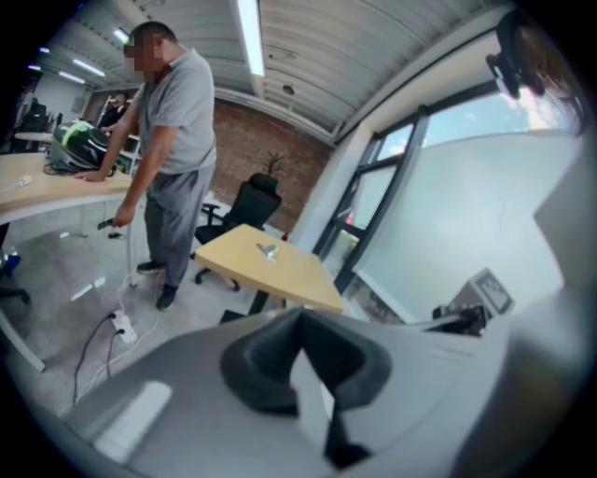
Which of the office chair located at (251, 202) and the metal clip located at (270, 251) is at the front, depth-wise? -> the metal clip
distance camera the yellow wooden table located at (280, 272)
Use meters. -> 0.59 meters
Tell me how far into the scene the surface at (375, 155) sits, measured from the camera. Use meters. -> 1.80 meters
Under 0.8 meters from the camera, the surface at (363, 128)? (yes/no) -> no
Along the viewing direction, how far away is the surface at (294, 129)? Use meters. -> 2.59 meters
Ranking the surface at (333, 257) and the surface at (260, 175) by distance from the camera, which comes out farther? -> the surface at (333, 257)
